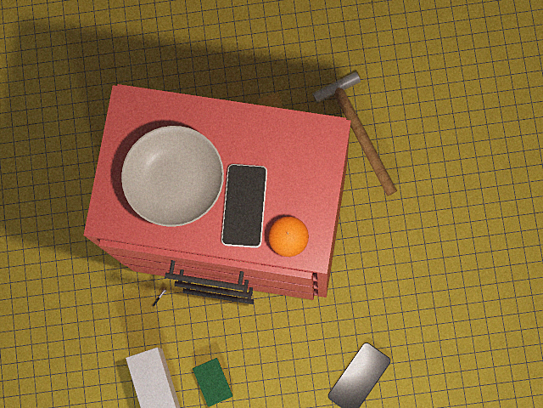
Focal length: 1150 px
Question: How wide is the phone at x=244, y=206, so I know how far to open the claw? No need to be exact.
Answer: Roughly 7 cm

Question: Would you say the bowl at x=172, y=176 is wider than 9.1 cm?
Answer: Yes

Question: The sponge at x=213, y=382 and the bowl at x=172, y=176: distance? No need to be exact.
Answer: Roughly 56 cm

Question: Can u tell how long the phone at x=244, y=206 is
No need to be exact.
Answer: Roughly 15 cm

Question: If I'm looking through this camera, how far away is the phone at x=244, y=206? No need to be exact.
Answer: Roughly 211 cm

